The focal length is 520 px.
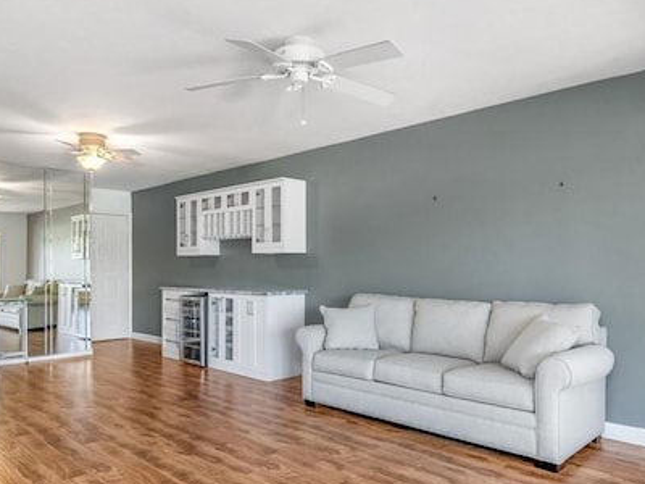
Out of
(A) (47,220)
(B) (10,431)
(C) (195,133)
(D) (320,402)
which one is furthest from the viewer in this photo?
(A) (47,220)

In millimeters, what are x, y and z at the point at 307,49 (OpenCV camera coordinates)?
(-93, -1102, 3028)

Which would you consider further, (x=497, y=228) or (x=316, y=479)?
(x=497, y=228)

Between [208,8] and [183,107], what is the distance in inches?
68.7

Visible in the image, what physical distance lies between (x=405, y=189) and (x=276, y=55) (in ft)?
8.23

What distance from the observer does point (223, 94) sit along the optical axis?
408cm

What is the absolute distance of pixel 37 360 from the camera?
6494mm

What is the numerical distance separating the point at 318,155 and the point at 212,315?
2338 mm

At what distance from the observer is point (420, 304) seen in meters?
4.57

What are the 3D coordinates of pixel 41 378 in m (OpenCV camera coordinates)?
(-3.13, 1.52, 5.55)

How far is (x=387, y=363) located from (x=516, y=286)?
4.14ft

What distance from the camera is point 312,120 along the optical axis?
4896 mm

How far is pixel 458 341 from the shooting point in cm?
414

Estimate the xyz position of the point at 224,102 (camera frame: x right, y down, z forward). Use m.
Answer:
(-0.81, -1.14, 4.27)

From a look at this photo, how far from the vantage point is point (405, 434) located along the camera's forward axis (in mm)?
3765

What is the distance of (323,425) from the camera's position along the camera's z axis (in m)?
3.98

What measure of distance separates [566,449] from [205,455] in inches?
89.4

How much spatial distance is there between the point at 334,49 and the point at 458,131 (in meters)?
1.86

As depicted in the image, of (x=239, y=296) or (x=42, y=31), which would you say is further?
(x=239, y=296)

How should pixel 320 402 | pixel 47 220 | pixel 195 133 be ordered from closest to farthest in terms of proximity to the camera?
pixel 320 402 < pixel 195 133 < pixel 47 220

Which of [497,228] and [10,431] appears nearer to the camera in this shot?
[10,431]

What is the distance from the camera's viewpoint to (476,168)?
15.0 ft

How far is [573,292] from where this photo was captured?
13.0ft
